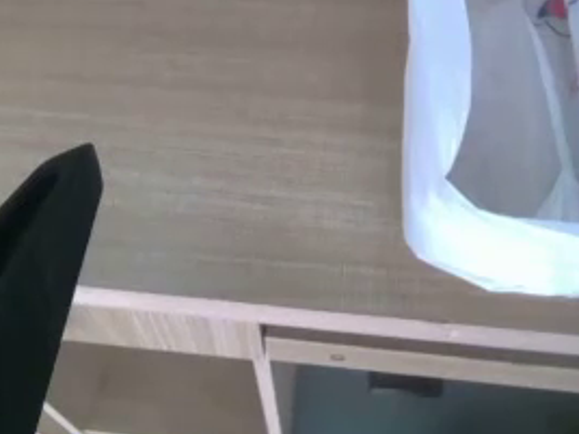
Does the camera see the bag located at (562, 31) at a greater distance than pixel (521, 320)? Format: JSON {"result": true}
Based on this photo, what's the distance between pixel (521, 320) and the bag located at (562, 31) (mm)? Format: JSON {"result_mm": 230}
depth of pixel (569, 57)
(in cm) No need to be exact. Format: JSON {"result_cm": 50}
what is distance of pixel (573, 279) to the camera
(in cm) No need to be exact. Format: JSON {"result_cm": 37}
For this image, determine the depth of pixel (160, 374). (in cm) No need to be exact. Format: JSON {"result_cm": 101}
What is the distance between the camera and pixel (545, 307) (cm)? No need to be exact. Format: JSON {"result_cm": 42}
